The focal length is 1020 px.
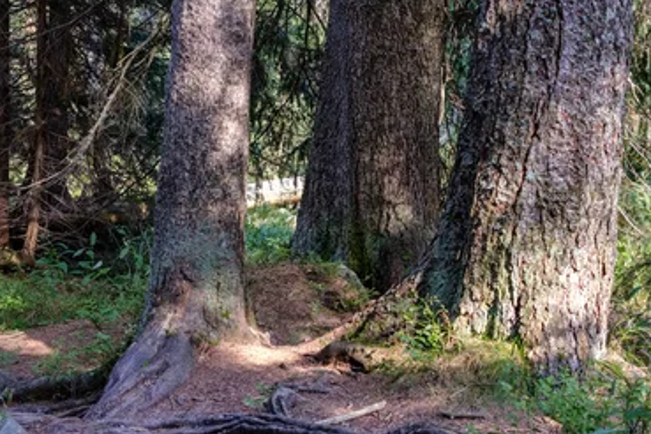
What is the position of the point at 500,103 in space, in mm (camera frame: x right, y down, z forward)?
(1020, -664, 5892)

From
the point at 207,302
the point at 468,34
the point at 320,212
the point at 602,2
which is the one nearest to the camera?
the point at 602,2

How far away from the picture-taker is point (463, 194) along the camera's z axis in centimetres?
611

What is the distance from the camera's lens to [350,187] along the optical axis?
8848 mm

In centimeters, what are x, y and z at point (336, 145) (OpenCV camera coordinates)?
(9, -63, 889)

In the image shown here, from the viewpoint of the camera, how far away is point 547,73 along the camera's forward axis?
577 centimetres

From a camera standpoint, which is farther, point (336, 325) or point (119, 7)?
point (119, 7)

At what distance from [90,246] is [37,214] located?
94cm

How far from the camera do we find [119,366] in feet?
22.2

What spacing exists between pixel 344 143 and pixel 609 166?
3299 mm

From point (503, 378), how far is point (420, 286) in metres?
0.93

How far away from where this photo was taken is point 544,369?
19.1ft

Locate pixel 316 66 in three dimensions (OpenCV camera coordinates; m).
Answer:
(-0.10, -1.76, 11.78)

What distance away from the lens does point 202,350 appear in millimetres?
6910

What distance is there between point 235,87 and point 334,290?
217cm

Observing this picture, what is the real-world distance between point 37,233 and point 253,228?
111 inches

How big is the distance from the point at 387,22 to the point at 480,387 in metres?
3.95

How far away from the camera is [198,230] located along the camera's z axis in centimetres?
702

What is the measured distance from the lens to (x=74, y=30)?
1240 centimetres

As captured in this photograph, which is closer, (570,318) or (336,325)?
(570,318)

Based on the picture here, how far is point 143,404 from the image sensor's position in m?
6.38

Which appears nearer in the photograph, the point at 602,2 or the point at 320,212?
the point at 602,2

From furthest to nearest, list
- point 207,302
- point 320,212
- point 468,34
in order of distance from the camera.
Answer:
point 468,34 > point 320,212 > point 207,302
